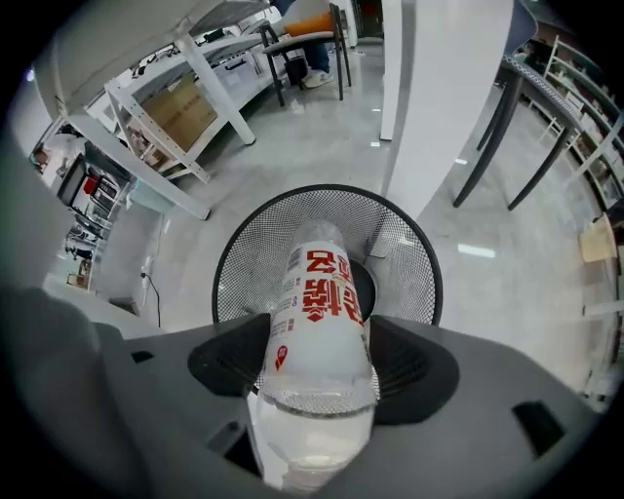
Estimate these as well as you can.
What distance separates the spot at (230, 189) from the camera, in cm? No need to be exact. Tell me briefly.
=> The estimated depth of the spot at (230, 189) from the camera is 63 cm.
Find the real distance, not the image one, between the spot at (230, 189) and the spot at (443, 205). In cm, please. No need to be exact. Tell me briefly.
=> The estimated distance from the spot at (443, 205) to the spot at (230, 189) is 86 cm.
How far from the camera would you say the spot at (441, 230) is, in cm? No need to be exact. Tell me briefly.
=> The spot at (441, 230) appears at a camera distance of 35 cm.
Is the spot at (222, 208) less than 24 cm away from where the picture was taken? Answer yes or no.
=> no
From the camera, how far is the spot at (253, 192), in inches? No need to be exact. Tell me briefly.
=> Seen from the camera, the spot at (253, 192) lies at a depth of 23 in.
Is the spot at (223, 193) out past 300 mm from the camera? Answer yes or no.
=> yes
